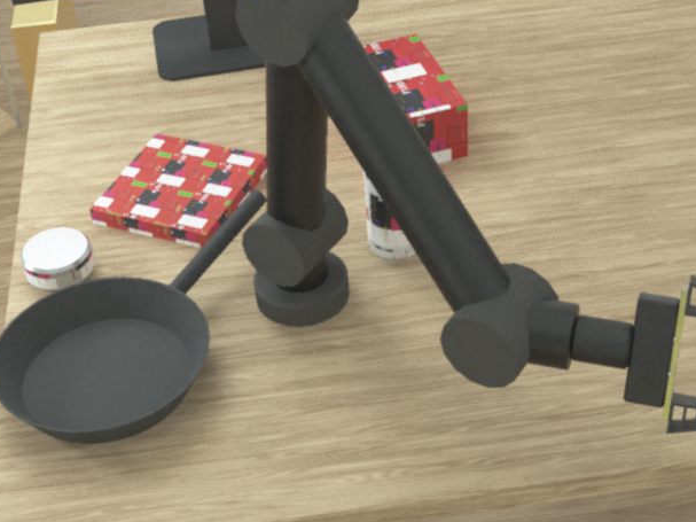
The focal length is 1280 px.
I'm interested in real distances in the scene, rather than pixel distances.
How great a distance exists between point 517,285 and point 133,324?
0.489 m

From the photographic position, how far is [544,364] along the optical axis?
3.969ft

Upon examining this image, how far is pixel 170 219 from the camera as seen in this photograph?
1.592 m

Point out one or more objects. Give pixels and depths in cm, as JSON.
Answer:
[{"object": "box", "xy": [179, 189], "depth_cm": 163.8}, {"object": "can", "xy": [57, 258], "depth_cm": 153.1}, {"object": "pan", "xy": [109, 350], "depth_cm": 144.9}, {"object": "monitor", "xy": [186, 37], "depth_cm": 195.8}]

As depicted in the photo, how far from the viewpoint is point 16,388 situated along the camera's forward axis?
1.401 metres

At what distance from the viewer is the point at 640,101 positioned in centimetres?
176.8

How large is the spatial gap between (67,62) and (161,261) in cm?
51.8

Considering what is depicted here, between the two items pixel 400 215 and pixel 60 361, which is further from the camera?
pixel 60 361

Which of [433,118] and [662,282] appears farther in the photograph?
[433,118]

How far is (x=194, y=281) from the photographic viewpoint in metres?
1.477

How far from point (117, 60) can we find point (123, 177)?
339 mm

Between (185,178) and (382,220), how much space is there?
300mm

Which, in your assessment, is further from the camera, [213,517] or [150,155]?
[150,155]

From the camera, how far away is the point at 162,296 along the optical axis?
4.818 feet

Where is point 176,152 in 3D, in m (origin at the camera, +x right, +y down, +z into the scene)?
(-0.228, -0.145, 1.703)

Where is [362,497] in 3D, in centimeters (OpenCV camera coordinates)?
(1.5, 23.4, 127.1)

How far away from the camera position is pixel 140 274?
61.13 inches

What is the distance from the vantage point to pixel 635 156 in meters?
1.672
